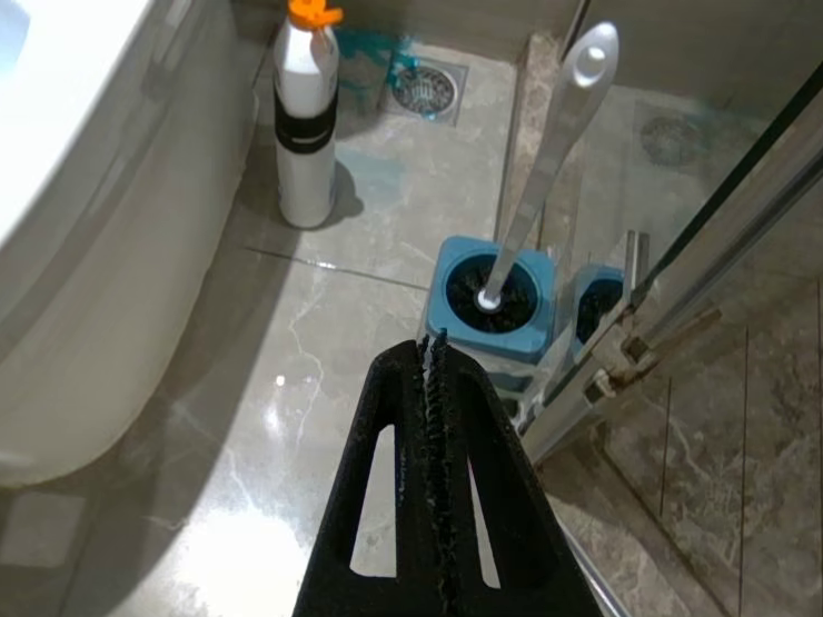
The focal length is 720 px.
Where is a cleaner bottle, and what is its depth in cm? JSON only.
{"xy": [307, 48], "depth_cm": 60.0}
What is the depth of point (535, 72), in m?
0.871
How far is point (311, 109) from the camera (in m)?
0.648
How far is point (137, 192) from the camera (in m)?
0.529
